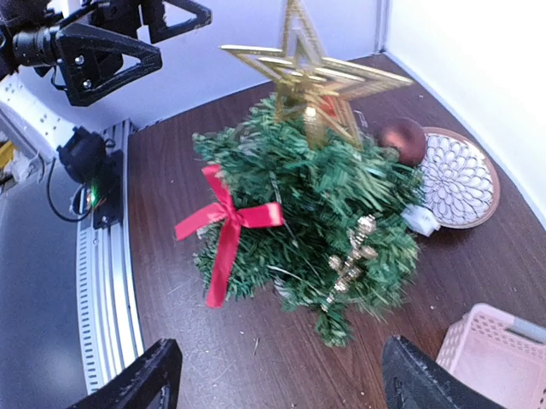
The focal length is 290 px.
### What planar move lines the claw up with the red ribbon bow located at (266, 215), no forward motion in mm?
8 left, 9 up

### Estimate the distance between the fingertips and the dark red bauble located at (403, 134). In mm, please.
191

### What is the distance between the camera and the gold star located at (317, 84) in mm?
123

### left or right for the gold star located at (317, 84)
right

### Tell me whether the jaws would still fall short of the red ribbon bow located at (266, 215) once pushed 52 mm along their axis. (Y/N)
Y

